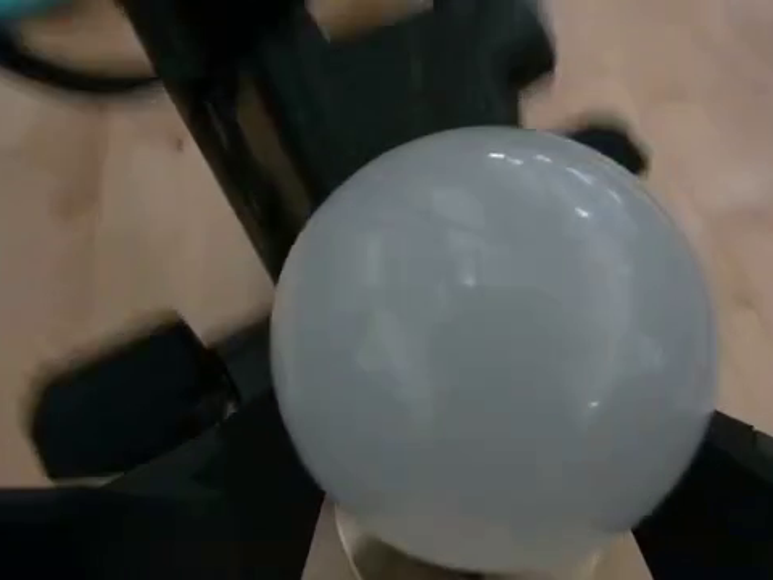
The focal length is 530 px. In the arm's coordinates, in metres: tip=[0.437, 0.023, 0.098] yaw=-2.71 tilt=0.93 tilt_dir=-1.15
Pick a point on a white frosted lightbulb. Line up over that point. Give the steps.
White frosted lightbulb: pixel (496, 337)
Going straight down, the gripper lands at: (463, 382)
Gap right in the image ≈ -0.002 m
Gap up in the image ≈ -0.013 m, after correcting for the viewing angle (in raw pixels, the point is above the landing spot)
Image right, in the arm's axes = (cos(yaw), sin(yaw)) = (cos(-2.71), sin(-2.71)) = (-0.908, -0.418)
Image up, in the arm's axes = (-sin(yaw), cos(yaw)) = (0.418, -0.908)
Move = gap right · image right + gap up · image up = -0.002 · (-0.908, -0.418) + (-0.013) · (0.418, -0.908) = (-0.004, 0.013) m
New position = tip + move = (0.437, 0.023) + (-0.004, 0.013) = (0.433, 0.036) m
Length of the move = √((-0.004)² + 0.013²) = 0.014 m
Lined up to begin with (within 0.02 m)? 0.014 < 0.02, so yes
